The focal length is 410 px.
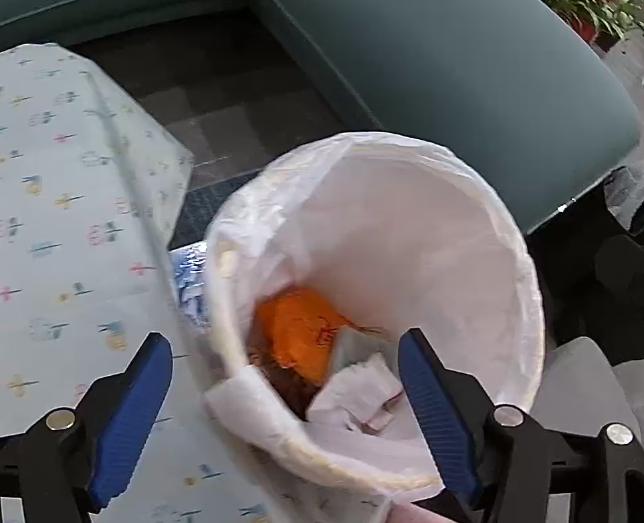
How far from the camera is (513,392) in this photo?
25.7 centimetres

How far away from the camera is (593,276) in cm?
80.6

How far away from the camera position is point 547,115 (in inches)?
21.57

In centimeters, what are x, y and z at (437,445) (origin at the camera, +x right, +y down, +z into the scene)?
(2.8, 4.4, 8.9)

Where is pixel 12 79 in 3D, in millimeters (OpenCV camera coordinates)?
(-294, -170, 283)

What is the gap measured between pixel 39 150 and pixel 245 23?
100.4 centimetres

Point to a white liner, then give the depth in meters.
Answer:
(502, 220), 0.315 meters

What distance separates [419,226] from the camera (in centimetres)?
37.3

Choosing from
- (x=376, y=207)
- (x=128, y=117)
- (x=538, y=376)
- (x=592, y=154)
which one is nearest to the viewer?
(x=538, y=376)

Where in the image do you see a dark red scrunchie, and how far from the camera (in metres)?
(291,390), 0.399 metres

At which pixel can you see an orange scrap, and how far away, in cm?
(300,334), 42.3 cm

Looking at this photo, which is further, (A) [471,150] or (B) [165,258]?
(A) [471,150]

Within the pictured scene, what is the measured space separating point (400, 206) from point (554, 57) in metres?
0.584

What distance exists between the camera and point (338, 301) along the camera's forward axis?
0.458 meters

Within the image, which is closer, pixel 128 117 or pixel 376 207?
pixel 376 207

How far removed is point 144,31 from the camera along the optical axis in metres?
0.949

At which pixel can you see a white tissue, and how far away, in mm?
[357,390], 383 mm

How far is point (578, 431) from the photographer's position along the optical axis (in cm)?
47.2

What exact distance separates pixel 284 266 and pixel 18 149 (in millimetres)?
263

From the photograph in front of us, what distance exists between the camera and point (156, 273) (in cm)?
25.1

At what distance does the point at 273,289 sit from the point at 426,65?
374 millimetres
